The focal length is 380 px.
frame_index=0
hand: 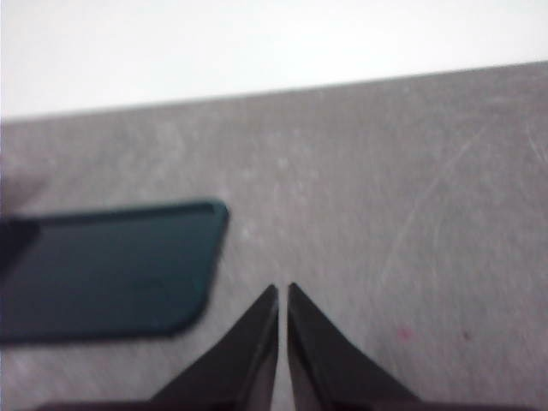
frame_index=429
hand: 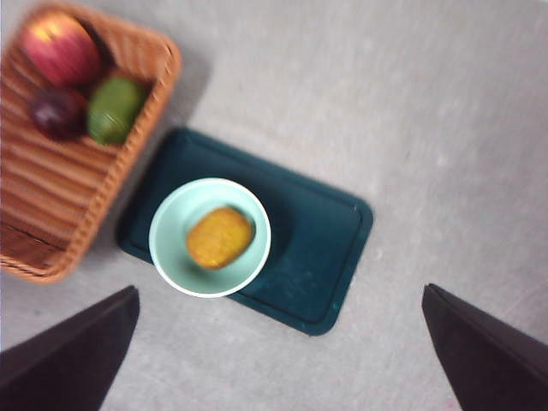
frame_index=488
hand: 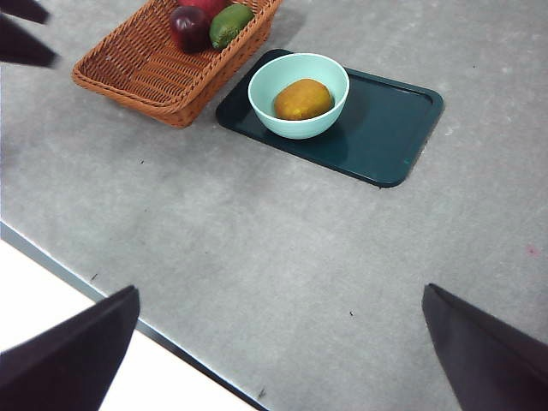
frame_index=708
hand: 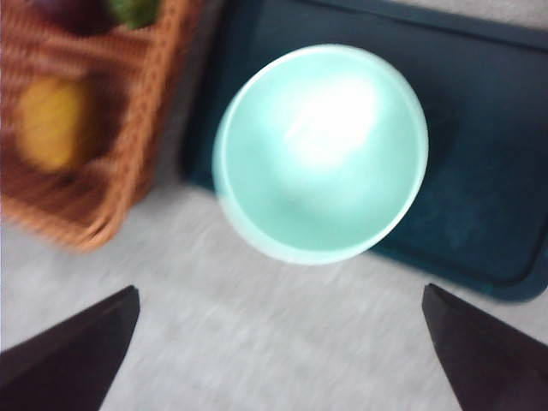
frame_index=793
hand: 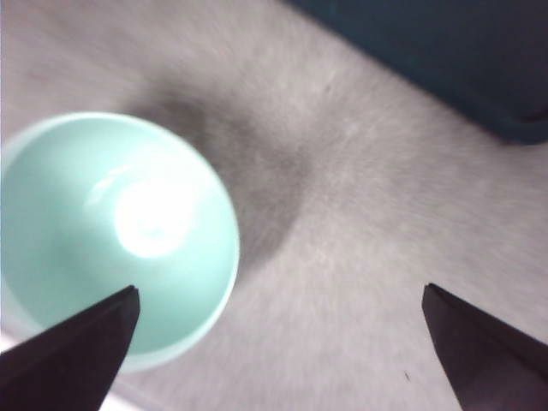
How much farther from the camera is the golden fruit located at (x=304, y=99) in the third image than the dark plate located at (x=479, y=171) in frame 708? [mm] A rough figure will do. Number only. 216
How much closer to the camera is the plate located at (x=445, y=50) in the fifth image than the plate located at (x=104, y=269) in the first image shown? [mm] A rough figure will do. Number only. 133
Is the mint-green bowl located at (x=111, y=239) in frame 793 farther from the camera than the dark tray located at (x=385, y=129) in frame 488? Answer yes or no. no
